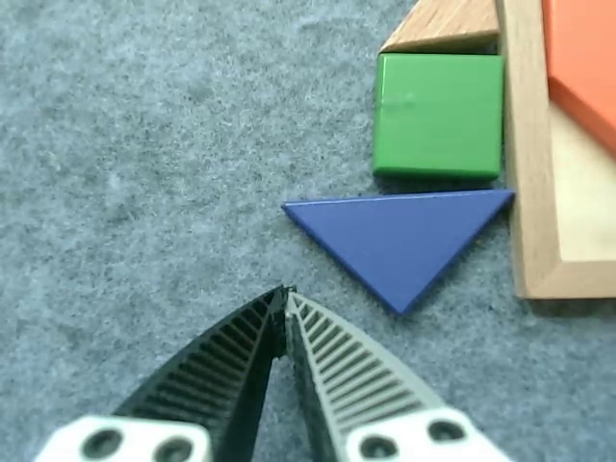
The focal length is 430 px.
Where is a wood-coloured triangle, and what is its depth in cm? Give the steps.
Position in the image: (449, 28)
Edge pixels: (399, 25), (498, 25)
Size in the image = 498 − 399 = 99 px
Physical size ≈ 2.6 cm
Depth = focal length × physical size / size in the image = 430 × 2.6 / 99 = 11.3 cm
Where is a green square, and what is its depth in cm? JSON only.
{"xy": [439, 114], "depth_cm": 11.7}
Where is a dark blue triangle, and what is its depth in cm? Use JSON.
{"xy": [404, 235], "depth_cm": 11.6}
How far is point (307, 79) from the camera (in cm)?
13.1
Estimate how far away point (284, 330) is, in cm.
11.4
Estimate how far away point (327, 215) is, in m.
0.12
